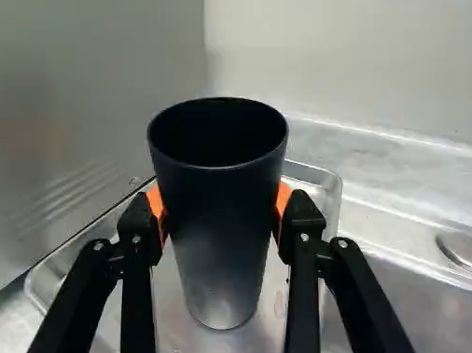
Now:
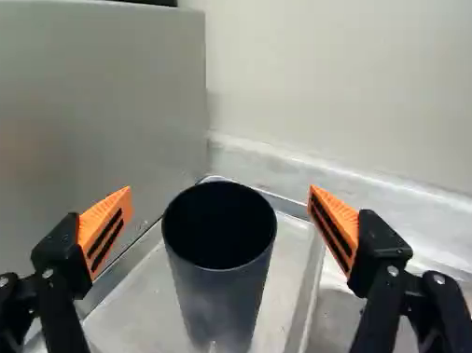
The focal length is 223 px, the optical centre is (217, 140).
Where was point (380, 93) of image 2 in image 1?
[399, 34]
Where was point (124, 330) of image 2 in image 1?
hidden
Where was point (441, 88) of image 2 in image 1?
[468, 24]
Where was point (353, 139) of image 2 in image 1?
[367, 91]
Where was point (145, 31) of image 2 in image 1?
out of view
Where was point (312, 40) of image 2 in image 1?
out of view
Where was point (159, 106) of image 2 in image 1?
[150, 40]
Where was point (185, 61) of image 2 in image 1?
out of view
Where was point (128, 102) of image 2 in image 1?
[113, 23]
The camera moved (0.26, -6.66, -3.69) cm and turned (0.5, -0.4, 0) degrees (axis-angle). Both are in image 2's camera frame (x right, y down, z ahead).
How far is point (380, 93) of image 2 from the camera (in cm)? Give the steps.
Match in image 1: (399, 34)
Lens distortion: small
Corrected for the turn = (399, 34) rotated by (-0.5, 0.4, 0) degrees = (401, 36)
Parallax in y = 36 - 93 = -57 px
Pixels from centre = 36 - 140 = -104 px
Depth = (focal length * move down - pixels from centre * move ahead) / parallax = (223 * (-6.66) - (-104) * (-3.69)) / (-57) = (-1485.18 - 383.76) / (-57) = -1868.94 / (-57) = 32.8 cm
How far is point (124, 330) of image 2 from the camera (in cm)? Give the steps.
Match in image 1: hidden, so can't triangulate
Depth by eye: about 24.7 cm
